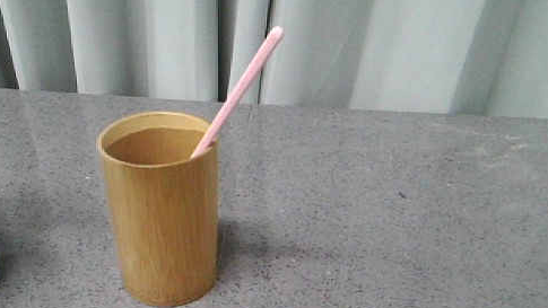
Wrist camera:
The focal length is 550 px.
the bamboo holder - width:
7.6 centimeters
